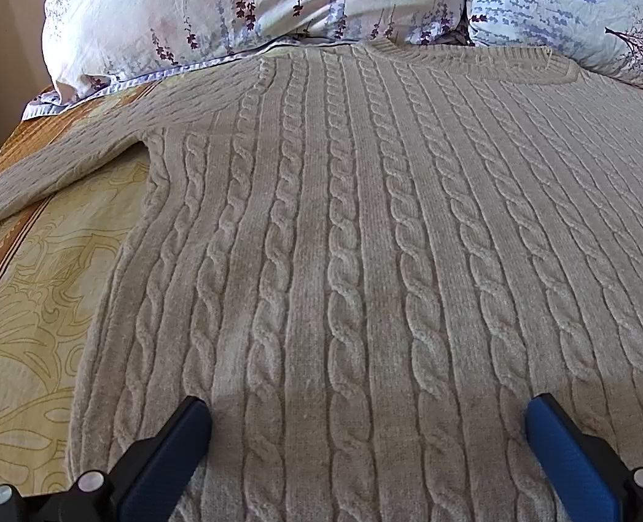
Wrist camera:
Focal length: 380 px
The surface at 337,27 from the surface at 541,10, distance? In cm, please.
Around 21.8cm
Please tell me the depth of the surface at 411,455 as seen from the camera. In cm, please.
Around 9.4cm
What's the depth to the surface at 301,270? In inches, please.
Around 5.6in
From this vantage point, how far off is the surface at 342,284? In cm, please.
Around 13.4cm
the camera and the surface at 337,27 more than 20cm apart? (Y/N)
Y
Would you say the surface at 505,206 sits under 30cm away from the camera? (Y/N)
Y
